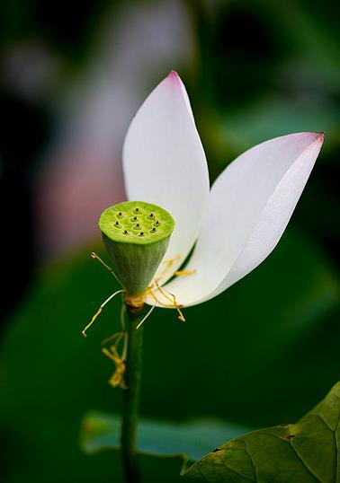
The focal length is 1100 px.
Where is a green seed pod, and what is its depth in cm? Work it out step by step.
Location: (136, 241)
Endpoints: (136, 201), (136, 296)
Apparent span = 296 - 201 = 95 px
Real span ≈ 4.0 cm
Depth = focal length · real span / apparent span = 1100 · 4.0 / 95 = 46.3 cm
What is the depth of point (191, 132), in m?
0.49
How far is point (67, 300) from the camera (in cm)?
75.6
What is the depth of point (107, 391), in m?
0.72
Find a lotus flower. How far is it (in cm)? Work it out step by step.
Location: (215, 209)
Endpoints: (154, 91), (253, 268)
Apparent span = √((253 - 154)² + (268 - 91)²) = 203 px
Real span ≈ 9.2 cm
Depth = focal length · real span / apparent span = 1100 · 9.2 / 203 = 49.9 cm
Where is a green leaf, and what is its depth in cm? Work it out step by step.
Location: (156, 435)
Endpoints: (81, 434), (243, 432)
Apparent span = √((243 - 81)² + (434 - 432)²) = 162 px
Real span ≈ 8.6 cm
Depth = focal length · real span / apparent span = 1100 · 8.6 / 162 = 58.4 cm
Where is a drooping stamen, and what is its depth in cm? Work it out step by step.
Location: (100, 311)
Endpoints: (82, 335), (118, 290)
Apparent span = √((118 - 82)² + (335 - 290)²) = 58 px
Real span ≈ 2.4 cm
Depth = focal length · real span / apparent span = 1100 · 2.4 / 58 = 45.5 cm
